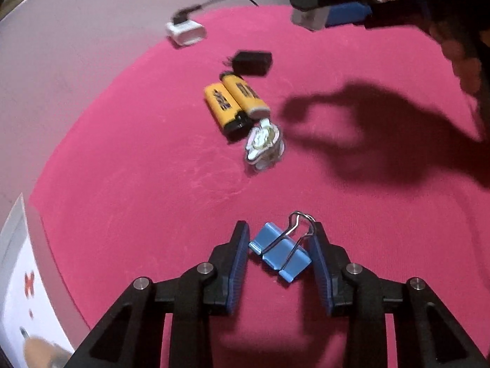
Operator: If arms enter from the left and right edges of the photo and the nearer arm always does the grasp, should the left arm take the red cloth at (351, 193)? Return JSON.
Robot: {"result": "no"}
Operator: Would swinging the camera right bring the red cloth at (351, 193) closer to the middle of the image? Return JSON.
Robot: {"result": "yes"}
